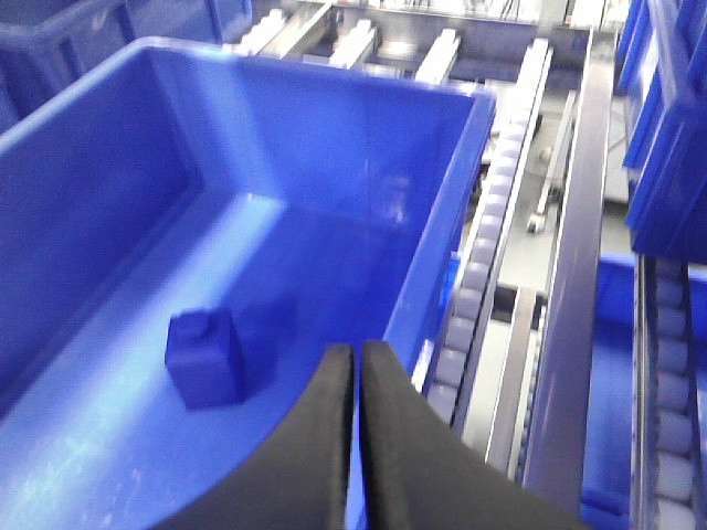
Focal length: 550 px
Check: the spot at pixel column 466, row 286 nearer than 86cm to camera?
yes
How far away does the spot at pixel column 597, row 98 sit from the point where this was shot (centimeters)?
It's about 74.8cm away.
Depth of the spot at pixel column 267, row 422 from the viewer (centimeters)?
The camera is 42.7cm from the spot at pixel column 267, row 422.
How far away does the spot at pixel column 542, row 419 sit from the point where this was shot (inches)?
16.3in, roughly.
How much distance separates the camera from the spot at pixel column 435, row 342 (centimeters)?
Maybe 49.8cm.
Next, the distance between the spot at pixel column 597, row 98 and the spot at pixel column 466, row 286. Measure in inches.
The distance is about 14.9in.
